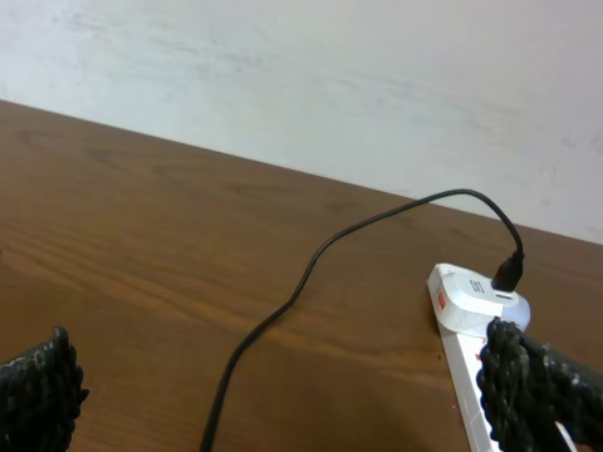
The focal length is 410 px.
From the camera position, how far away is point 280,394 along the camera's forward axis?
0.281 metres

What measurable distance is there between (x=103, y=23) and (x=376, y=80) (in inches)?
15.28

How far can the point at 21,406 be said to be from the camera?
0.235 ft

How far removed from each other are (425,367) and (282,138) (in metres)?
0.388

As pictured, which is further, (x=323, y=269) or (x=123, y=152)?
(x=123, y=152)

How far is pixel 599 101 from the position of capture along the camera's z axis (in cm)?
54.1

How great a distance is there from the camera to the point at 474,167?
599 millimetres

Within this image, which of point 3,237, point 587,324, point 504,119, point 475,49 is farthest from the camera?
point 504,119

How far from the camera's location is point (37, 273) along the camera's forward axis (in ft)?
1.089

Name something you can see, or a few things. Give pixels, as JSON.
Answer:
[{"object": "cable", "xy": [289, 301]}]

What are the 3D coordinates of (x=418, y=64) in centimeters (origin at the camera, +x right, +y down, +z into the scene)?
(15.2, -21.1, 54.1)

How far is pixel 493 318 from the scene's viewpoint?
1.104 feet

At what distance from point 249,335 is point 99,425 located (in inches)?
4.74

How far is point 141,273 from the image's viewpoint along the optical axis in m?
0.358

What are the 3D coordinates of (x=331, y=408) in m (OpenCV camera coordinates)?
(0.020, 0.125, 0.281)

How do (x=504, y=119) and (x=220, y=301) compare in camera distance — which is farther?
(x=504, y=119)

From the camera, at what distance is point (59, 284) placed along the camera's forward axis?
32.6 cm

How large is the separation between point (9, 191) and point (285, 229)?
311 millimetres
